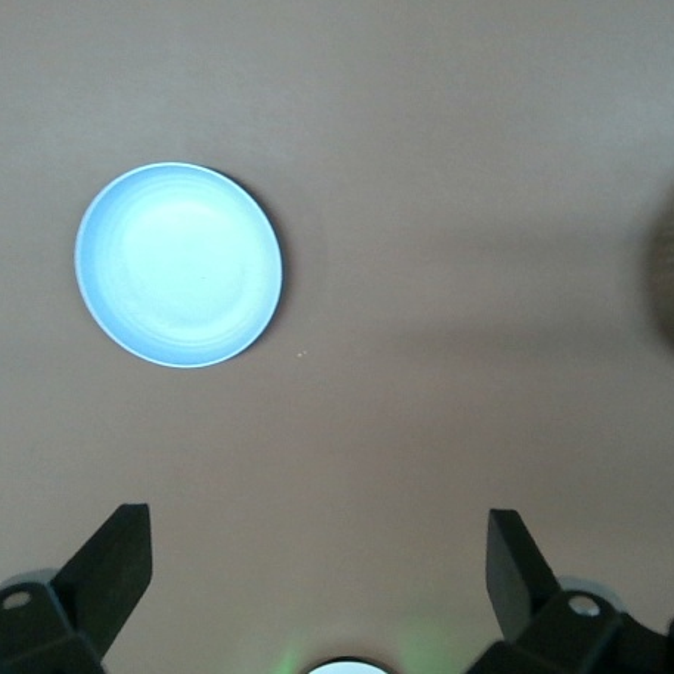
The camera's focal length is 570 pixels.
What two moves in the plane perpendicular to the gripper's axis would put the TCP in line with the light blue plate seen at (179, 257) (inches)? left: 6.5 in and up: 3.7 in
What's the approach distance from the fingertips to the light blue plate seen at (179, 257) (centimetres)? 40.8 cm
